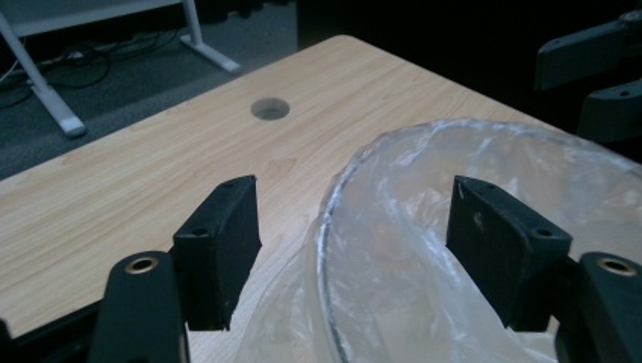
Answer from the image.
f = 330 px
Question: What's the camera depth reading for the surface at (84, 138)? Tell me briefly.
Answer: The surface at (84, 138) appears at a camera distance of 129.9 centimeters.

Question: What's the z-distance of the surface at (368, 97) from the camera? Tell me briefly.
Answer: From the viewpoint of this photo, the surface at (368, 97) is 45.9 centimeters away.

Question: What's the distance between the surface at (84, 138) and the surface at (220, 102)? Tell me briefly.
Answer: The surface at (220, 102) lies at a distance from the surface at (84, 138) of about 119.3 centimeters.

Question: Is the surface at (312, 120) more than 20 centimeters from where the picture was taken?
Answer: yes

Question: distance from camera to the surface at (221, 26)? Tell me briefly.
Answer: The distance between the lens and the surface at (221, 26) is 207.9 centimeters.

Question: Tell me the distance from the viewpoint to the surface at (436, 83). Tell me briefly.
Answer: The surface at (436, 83) lies at roughly 49.9 centimeters from the camera.

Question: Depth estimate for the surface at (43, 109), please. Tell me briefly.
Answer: The surface at (43, 109) appears at a camera distance of 139.7 centimeters.

